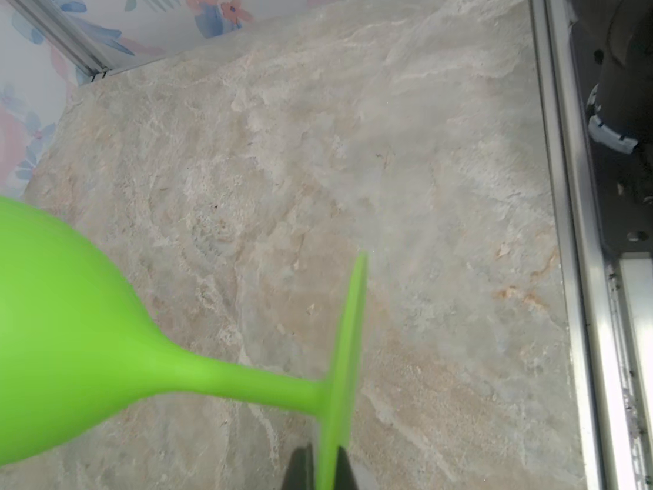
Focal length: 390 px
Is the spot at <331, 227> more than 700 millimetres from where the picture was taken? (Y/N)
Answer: N
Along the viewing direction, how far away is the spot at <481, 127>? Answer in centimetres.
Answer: Approximately 33.9 centimetres.
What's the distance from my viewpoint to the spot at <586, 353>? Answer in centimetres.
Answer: The camera is 24.7 centimetres from the spot at <586, 353>.
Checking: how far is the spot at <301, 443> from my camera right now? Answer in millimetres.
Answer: Close to 287 millimetres.
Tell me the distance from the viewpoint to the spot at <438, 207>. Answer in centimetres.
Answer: Estimated at 32.3 centimetres.
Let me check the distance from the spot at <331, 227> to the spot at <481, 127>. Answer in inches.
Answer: 6.0 inches or so.
